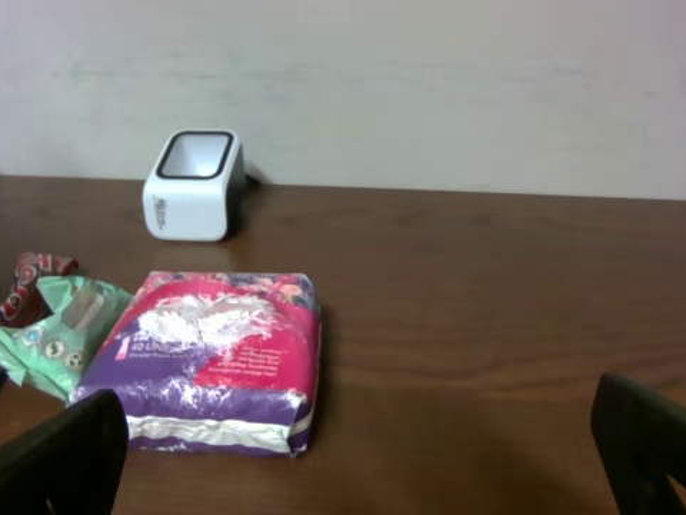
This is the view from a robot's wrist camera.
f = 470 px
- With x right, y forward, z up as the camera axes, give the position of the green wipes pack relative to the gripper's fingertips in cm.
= [-19.2, 19.5, -2.6]
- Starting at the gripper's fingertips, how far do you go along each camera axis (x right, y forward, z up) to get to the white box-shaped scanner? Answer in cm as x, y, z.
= [-15.4, 37.4, 10.7]
